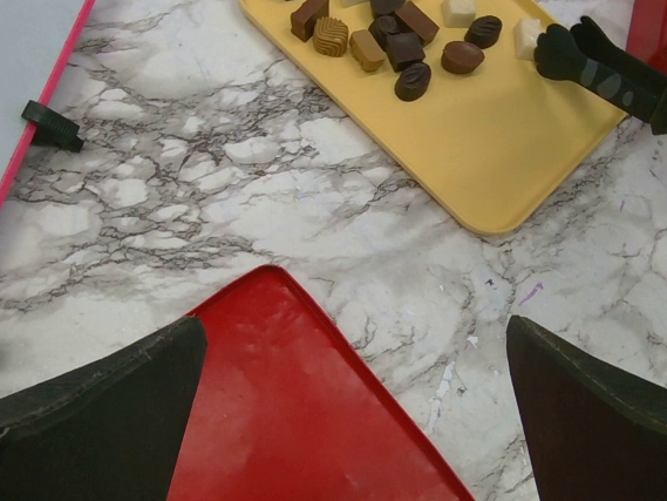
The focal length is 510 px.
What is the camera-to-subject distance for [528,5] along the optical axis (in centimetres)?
46.0

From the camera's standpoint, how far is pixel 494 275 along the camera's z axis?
1.228ft

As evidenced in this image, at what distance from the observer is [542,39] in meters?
0.41

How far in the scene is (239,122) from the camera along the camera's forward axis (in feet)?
1.30

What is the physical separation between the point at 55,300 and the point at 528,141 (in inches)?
14.59

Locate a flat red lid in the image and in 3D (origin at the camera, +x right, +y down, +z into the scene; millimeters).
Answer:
(277, 446), at (-34, 122, 318)

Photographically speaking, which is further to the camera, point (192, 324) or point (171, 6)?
point (171, 6)

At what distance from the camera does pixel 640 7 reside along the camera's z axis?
47.0cm

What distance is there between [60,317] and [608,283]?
0.39 m

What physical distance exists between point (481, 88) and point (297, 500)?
0.35m

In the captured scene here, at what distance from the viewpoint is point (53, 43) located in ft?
1.18

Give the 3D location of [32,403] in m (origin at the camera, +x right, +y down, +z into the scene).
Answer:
(-0.050, 0.026, 0.088)

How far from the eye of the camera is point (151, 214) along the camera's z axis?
1.194 feet

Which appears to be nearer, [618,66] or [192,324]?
[192,324]

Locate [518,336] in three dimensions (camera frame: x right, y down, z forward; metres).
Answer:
(0.050, 0.023, 0.133)

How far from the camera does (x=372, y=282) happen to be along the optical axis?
363 mm

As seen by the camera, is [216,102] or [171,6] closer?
[216,102]

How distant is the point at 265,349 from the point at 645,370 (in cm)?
28.1
